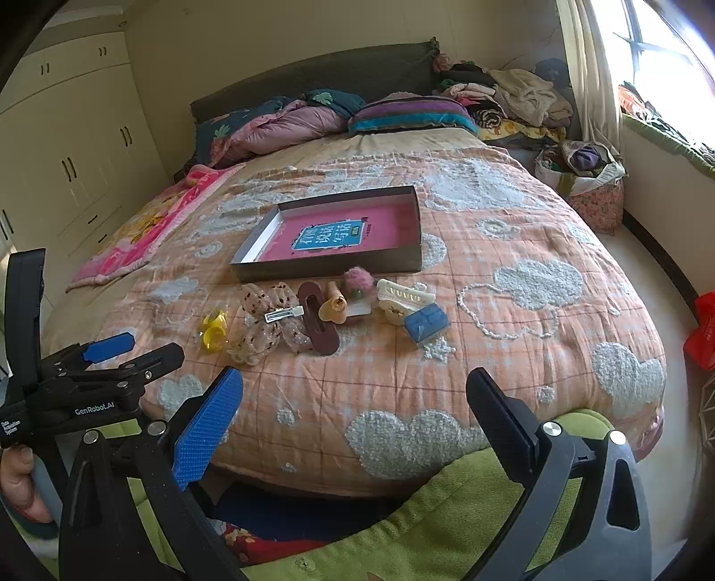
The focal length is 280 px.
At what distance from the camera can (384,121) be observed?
1138 mm

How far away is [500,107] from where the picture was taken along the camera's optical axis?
48.46 inches

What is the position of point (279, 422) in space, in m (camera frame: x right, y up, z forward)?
(-0.083, -0.140, 0.267)

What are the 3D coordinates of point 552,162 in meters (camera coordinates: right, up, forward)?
(1.108, 0.737, 1.115)

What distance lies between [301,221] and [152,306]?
36.2 centimetres

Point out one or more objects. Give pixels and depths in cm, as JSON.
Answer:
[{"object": "green fleece blanket", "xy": [447, 505], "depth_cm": 17.2}]

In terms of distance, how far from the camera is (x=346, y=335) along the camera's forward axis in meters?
0.33

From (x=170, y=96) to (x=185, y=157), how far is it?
73.1 centimetres

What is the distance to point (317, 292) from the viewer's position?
0.35m

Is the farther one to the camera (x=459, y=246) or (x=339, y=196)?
(x=339, y=196)

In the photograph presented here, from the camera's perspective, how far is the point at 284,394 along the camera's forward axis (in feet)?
0.92

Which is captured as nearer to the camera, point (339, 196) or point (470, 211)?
point (470, 211)

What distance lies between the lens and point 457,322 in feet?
0.98

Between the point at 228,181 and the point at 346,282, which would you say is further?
the point at 228,181

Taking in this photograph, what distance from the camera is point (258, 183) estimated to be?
32.42 inches

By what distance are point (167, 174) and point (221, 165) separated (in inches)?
69.14

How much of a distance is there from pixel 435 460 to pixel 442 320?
0.15 meters

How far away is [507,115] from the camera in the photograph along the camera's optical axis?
125.4 centimetres
